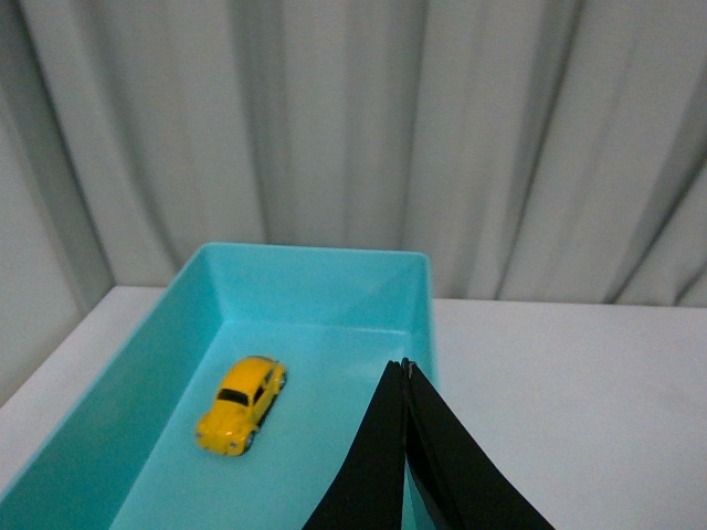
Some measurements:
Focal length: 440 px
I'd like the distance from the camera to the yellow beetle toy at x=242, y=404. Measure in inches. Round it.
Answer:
Roughly 15 in.
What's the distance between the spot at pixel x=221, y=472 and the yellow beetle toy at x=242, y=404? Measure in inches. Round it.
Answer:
Roughly 2 in.
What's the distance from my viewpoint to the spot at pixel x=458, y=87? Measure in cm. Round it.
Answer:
Roughly 40 cm.
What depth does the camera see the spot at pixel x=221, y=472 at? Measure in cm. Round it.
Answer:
Roughly 35 cm.
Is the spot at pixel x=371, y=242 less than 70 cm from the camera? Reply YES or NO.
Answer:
YES.
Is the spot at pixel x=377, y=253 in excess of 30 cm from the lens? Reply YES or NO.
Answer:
YES.
